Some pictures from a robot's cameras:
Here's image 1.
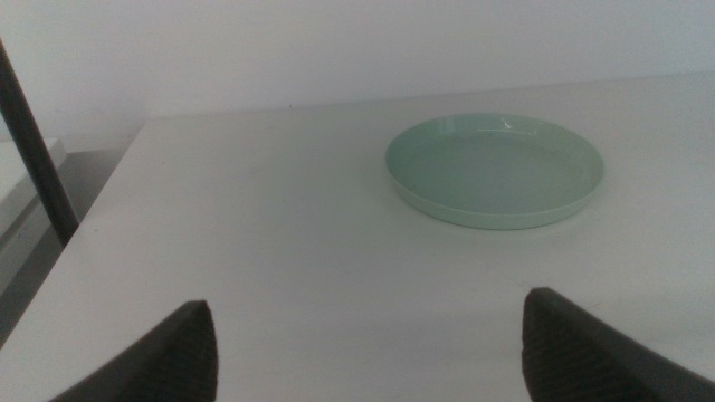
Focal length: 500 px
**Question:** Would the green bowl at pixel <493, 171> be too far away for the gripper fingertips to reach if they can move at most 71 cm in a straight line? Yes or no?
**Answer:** No.

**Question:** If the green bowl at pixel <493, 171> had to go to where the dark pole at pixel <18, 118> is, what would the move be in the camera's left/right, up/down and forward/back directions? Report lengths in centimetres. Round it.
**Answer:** Left: 38 cm, then up: 3 cm, then back: 9 cm.

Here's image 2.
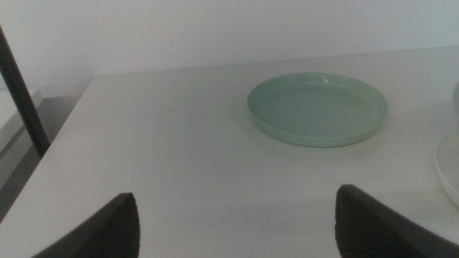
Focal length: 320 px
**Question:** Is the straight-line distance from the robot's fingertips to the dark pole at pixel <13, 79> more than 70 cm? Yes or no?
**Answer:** No.

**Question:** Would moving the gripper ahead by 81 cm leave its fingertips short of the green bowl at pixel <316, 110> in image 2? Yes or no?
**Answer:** No.

